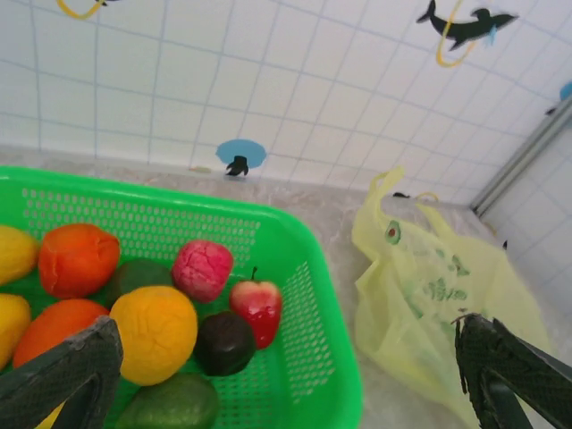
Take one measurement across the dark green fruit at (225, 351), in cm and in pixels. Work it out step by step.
Actual span ≈ 5.7 cm
Edges: (215, 315), (231, 373)
Span in pixels = √((231 − 215)² + (373 − 315)²) = 60 px
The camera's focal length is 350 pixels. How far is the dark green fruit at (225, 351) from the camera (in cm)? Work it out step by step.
Depth = focal length × actual span ÷ span in pixels = 350 × 5.7 ÷ 60 = 33.2 cm
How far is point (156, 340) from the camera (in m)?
0.259
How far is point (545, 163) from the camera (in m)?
0.767
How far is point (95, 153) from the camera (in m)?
0.555
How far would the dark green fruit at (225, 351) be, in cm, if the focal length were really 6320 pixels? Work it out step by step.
Depth = focal length × actual span ÷ span in pixels = 6320 × 5.7 ÷ 60 = 600.4 cm
